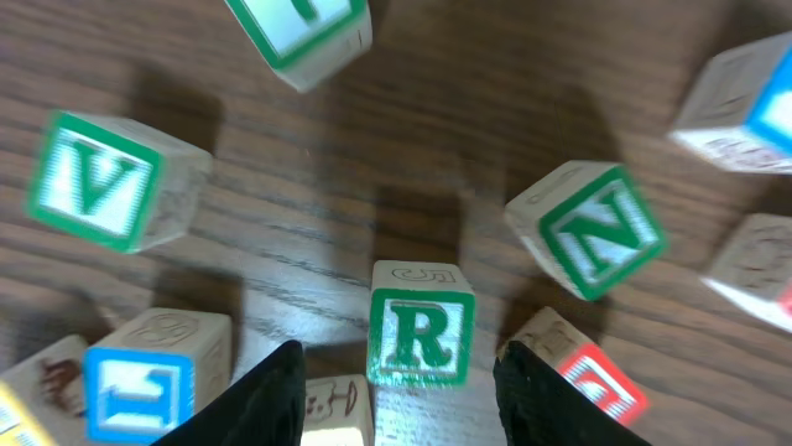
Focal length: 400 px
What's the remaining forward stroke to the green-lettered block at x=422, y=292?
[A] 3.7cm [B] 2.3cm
B
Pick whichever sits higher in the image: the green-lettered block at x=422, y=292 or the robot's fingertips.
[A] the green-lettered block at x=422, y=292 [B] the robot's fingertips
A
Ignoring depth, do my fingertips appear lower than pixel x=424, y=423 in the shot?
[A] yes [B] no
B
